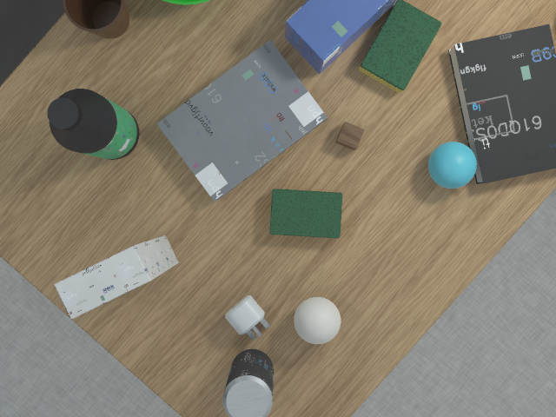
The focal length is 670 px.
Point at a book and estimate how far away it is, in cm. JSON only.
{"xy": [242, 121], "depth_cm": 81.2}
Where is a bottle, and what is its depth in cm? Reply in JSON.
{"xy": [92, 125], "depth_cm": 67.8}
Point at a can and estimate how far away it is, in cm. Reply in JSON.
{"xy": [249, 385], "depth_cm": 70.7}
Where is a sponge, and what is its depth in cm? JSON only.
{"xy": [400, 46], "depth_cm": 80.7}
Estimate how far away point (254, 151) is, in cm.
81.2
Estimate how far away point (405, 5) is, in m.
0.81
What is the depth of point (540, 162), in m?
0.81
